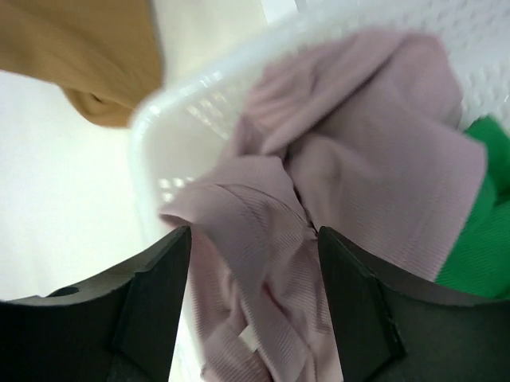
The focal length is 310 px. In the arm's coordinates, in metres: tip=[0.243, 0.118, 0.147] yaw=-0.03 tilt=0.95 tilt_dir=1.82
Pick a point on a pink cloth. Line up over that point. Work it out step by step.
Pink cloth: at (347, 122)
Going straight down, the gripper lands at: (254, 235)
Error right in the picture ≈ 0.040 m
Error up in the picture ≈ 0.059 m
Picture right, in the arm's axes = (cos(yaw), sin(yaw)) = (cos(-0.03), sin(-0.03)) = (1.000, -0.030)
Picture up, in the arm's axes = (-sin(yaw), cos(yaw)) = (0.030, 1.000)
Move = error right × picture right + error up × picture up = 0.040 × (1.000, -0.030) + 0.059 × (0.030, 1.000) = (0.042, 0.058) m
Goal = tip + move = (0.243, 0.118) + (0.042, 0.058) = (0.285, 0.176) m
Distance to move = √(0.042² + 0.058²) = 0.072 m
Lined up already (within 0.02 m)? 0.072 ≥ 0.02, so no
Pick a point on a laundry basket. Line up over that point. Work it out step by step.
Laundry basket: at (183, 126)
Going straight down, the gripper lands at: (254, 235)
Error right in the picture ≈ -0.072 m
Error up in the picture ≈ 0.070 m
Picture right, in the arm's axes = (cos(yaw), sin(yaw)) = (cos(-0.03), sin(-0.03)) = (1.000, -0.030)
Picture up, in the arm's axes = (-sin(yaw), cos(yaw)) = (0.030, 1.000)
Move = error right × picture right + error up × picture up = -0.072 × (1.000, -0.030) + 0.070 × (0.030, 1.000) = (-0.070, 0.072) m
Goal = tip + move = (0.243, 0.118) + (-0.070, 0.072) = (0.173, 0.190) m
Distance to move = √((-0.070)² + 0.072²) = 0.100 m
Lined up already (within 0.02 m)? 0.100 ≥ 0.02, so no
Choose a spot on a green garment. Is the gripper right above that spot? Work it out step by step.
Green garment: at (476, 266)
Going straight down, the gripper lands at: (254, 235)
Error right in the picture ≈ 0.102 m
Error up in the picture ≈ -0.017 m
Picture right, in the arm's axes = (cos(yaw), sin(yaw)) = (cos(-0.03), sin(-0.03)) = (1.000, -0.030)
Picture up, in the arm's axes = (-sin(yaw), cos(yaw)) = (0.030, 1.000)
Move = error right × picture right + error up × picture up = 0.102 × (1.000, -0.030) + (-0.017) × (0.030, 1.000) = (0.101, -0.020) m
Goal = tip + move = (0.243, 0.118) + (0.101, -0.020) = (0.344, 0.098) m
Distance to move = √(0.101² + (-0.020)²) = 0.103 m
Lined up (within 0.02 m)? 0.103 ≥ 0.02, so no
